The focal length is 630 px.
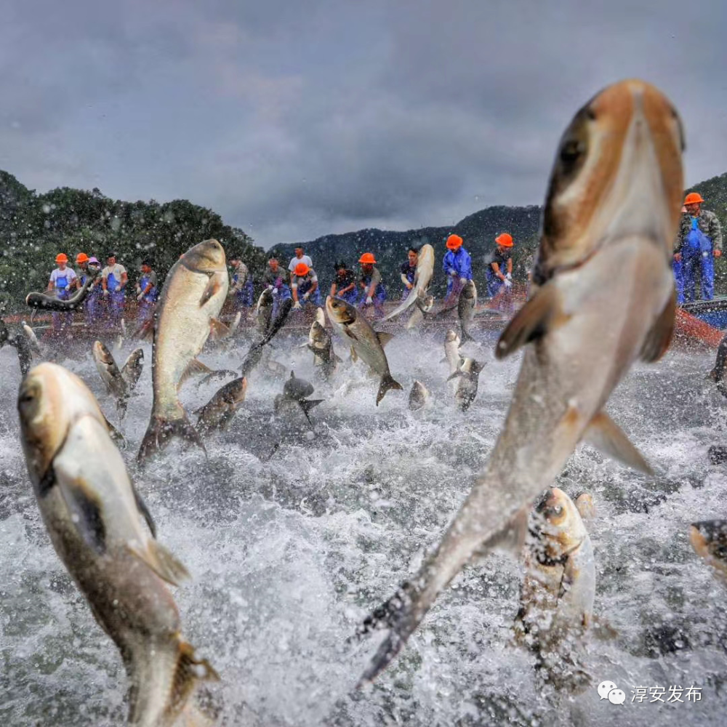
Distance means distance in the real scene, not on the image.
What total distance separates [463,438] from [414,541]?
3021 millimetres

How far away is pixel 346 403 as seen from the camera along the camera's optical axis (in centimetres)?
1070

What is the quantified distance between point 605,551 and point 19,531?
4858mm

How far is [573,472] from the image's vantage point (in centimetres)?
658

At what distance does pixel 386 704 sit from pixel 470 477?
3.58m

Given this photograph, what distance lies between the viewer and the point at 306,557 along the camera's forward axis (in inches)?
195

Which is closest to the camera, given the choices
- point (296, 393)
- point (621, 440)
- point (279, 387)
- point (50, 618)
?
point (621, 440)

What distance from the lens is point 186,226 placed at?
4581 centimetres

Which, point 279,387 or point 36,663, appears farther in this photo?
point 279,387

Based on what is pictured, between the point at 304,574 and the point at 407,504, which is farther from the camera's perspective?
the point at 407,504

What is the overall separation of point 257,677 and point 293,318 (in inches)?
528

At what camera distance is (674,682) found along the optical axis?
342cm

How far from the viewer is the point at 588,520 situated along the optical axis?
532 cm

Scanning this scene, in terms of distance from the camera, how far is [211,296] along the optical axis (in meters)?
5.07

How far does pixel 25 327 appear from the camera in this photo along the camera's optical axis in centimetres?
1312

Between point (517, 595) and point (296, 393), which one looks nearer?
point (517, 595)

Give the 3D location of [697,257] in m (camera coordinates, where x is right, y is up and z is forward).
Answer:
(7.74, 2.45, 14.66)

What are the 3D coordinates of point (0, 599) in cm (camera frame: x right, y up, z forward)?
(-258, -168, 449)

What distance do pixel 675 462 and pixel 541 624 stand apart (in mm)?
4361

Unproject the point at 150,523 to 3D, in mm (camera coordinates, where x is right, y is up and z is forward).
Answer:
(-839, -628, 2488)

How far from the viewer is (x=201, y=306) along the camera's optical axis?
199 inches

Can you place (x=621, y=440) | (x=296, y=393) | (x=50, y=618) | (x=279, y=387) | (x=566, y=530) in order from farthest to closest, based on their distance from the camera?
(x=279, y=387) → (x=296, y=393) → (x=50, y=618) → (x=566, y=530) → (x=621, y=440)

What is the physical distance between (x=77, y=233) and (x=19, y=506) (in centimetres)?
4310
